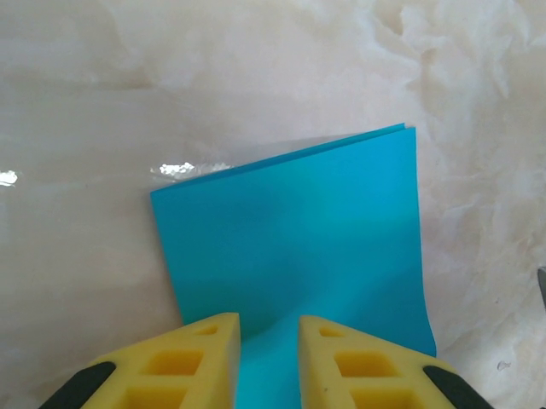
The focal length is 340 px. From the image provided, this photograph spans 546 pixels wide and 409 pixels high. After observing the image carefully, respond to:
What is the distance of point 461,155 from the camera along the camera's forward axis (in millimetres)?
138

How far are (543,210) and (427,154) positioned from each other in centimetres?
10.2

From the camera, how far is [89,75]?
7.5 centimetres

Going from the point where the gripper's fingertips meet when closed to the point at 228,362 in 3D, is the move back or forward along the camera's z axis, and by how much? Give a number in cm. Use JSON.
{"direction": "back", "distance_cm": 2.2}

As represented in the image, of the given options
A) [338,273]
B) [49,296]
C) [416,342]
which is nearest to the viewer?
[49,296]

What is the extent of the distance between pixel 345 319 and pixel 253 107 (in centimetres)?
7.7

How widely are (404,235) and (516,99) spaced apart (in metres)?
0.090

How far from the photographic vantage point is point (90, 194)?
0.079m

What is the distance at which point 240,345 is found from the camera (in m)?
0.093

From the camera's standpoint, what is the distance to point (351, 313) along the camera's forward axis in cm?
11.8

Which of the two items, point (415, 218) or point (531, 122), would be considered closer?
point (415, 218)

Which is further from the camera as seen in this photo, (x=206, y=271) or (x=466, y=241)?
(x=466, y=241)

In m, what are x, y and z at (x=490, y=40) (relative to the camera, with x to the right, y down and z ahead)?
(0.091, -0.068, 0.136)

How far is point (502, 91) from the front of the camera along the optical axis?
0.145 meters

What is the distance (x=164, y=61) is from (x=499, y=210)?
0.525 feet

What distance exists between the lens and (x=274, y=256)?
0.100m

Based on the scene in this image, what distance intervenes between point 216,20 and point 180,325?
0.271ft

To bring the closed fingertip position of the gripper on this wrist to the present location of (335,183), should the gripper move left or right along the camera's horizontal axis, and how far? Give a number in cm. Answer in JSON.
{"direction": "right", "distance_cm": 2.1}

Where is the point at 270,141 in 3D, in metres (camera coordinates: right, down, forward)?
(0.001, -0.019, 0.097)

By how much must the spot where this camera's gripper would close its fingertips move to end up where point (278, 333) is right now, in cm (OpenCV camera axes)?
(0.3, 0.5, 1.1)

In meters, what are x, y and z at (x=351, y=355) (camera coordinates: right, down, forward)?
(0.018, 0.031, 0.070)

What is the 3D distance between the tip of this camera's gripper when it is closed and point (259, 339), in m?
0.012

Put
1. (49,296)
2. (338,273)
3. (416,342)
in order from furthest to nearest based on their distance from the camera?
1. (416,342)
2. (338,273)
3. (49,296)

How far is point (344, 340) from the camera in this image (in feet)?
0.243

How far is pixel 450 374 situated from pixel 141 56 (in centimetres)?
9.4

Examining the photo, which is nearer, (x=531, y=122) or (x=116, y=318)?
(x=116, y=318)

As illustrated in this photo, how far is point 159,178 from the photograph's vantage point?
3.37 inches
